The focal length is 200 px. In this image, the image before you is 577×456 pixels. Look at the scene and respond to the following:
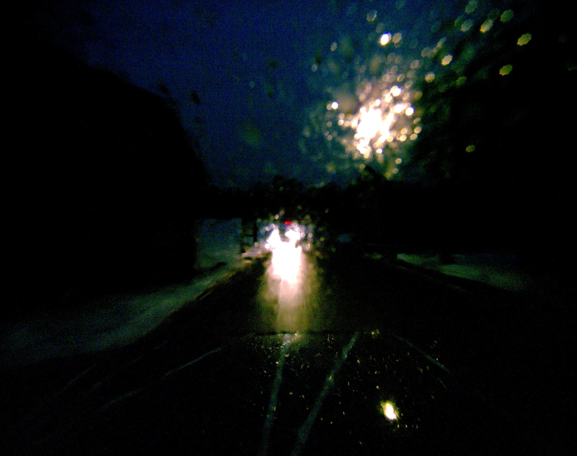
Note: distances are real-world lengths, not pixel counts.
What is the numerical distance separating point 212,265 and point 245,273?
270cm

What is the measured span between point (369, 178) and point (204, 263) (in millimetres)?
23203

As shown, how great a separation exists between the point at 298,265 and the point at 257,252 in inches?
229

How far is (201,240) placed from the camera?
17.5 m

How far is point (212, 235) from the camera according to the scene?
2127cm

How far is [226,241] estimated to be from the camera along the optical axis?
61.2 ft

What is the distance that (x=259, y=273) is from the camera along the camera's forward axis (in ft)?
25.3

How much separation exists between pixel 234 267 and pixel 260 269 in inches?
45.1

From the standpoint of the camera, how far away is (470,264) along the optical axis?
8.99 m

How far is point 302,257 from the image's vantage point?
10715mm

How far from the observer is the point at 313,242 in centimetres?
2111

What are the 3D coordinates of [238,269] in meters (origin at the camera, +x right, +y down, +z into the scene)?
(-2.09, 1.59, 8.24)

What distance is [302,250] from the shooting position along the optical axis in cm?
1394

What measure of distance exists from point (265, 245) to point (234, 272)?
10040mm

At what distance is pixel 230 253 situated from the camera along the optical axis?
13152mm

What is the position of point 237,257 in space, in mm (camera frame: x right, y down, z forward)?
(-2853, 1509, 11034)

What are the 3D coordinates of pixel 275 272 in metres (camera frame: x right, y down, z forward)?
(-0.57, 1.63, 7.83)

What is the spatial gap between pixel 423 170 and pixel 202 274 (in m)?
9.29
